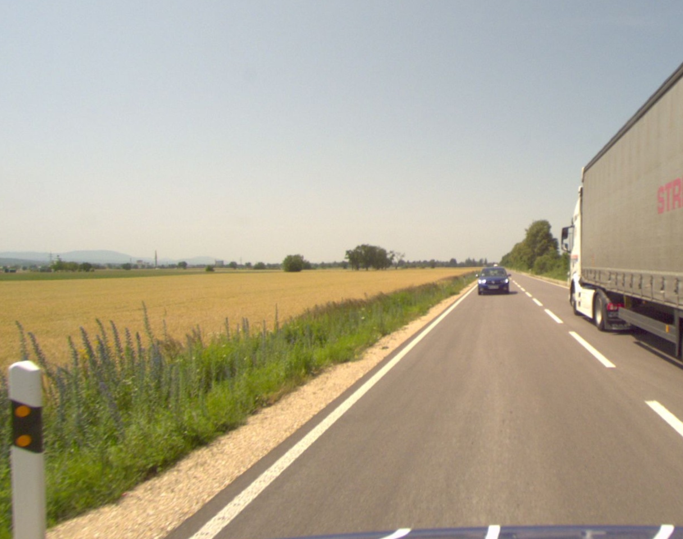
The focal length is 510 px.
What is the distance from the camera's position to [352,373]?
8.99 meters

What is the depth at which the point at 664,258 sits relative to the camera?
19.0 ft

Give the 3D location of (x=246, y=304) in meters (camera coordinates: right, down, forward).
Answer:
(-4.96, 2.01, 32.85)

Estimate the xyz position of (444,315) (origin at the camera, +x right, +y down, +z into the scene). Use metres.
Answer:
(3.57, 1.57, 17.28)

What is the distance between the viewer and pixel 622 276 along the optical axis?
825cm

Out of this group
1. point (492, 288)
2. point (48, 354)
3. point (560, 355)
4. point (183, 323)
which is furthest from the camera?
point (492, 288)

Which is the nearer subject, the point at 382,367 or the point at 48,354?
the point at 382,367

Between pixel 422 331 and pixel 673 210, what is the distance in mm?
8382

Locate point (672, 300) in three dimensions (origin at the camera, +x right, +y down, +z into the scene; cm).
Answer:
(416, 39, 564)

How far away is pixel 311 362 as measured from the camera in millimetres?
8948

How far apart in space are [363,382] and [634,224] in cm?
504

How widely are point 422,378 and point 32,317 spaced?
24891 millimetres

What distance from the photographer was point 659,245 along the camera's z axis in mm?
6172

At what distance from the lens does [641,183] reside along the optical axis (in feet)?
23.3

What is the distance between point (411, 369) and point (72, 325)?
1870 cm

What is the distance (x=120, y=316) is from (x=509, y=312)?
18074 mm

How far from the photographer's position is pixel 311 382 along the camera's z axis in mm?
8105

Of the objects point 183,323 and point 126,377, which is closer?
point 126,377

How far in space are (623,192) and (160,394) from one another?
25.3 ft

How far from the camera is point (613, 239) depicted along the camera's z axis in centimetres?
889

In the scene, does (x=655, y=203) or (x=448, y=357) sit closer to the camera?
(x=655, y=203)

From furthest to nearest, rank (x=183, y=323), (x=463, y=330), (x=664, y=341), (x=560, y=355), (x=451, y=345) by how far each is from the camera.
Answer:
1. (x=183, y=323)
2. (x=463, y=330)
3. (x=451, y=345)
4. (x=560, y=355)
5. (x=664, y=341)

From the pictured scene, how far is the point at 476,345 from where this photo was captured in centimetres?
1039
